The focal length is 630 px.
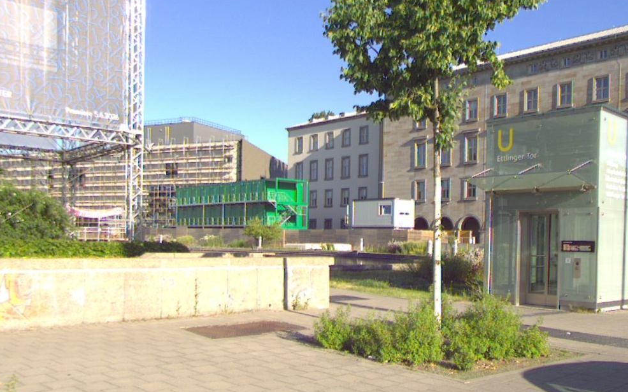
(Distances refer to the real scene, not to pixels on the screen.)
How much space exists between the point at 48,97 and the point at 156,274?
758cm

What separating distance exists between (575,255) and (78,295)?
10111 mm

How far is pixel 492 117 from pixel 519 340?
8646 mm

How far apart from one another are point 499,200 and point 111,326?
9779 millimetres

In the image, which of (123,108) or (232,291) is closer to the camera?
(232,291)

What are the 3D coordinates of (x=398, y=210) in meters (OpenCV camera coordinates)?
(8.44, 1.42, 62.75)

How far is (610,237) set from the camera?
1333 centimetres

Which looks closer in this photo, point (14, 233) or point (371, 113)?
point (371, 113)

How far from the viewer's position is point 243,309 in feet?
35.4

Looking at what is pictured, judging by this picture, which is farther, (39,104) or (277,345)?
(39,104)

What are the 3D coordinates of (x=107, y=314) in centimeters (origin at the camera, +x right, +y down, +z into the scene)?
(-303, 167, 923)

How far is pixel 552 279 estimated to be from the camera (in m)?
14.4

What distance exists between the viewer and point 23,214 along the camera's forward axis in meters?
15.4

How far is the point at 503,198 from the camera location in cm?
1490

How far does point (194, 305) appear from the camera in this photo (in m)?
10.2

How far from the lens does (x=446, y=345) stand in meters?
7.80

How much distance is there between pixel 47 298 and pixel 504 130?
1076cm

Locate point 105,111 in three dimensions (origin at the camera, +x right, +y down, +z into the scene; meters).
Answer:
(-5.24, -2.02, 16.23)

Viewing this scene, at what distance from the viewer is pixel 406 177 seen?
250 ft

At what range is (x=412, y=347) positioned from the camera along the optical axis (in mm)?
7111

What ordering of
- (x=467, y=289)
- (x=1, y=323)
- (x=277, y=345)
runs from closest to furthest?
(x=277, y=345)
(x=1, y=323)
(x=467, y=289)

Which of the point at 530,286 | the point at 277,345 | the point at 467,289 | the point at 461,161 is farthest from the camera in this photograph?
the point at 461,161

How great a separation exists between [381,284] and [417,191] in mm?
58024
